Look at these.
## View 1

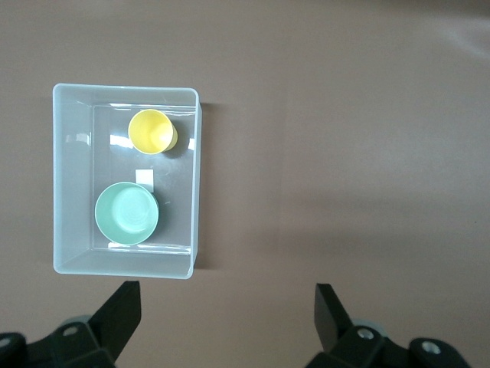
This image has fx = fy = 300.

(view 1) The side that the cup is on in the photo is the left.
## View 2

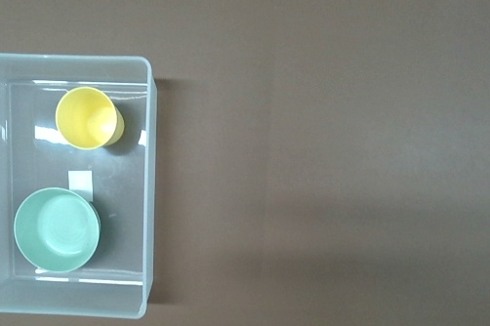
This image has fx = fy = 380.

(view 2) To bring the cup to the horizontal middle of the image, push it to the right.
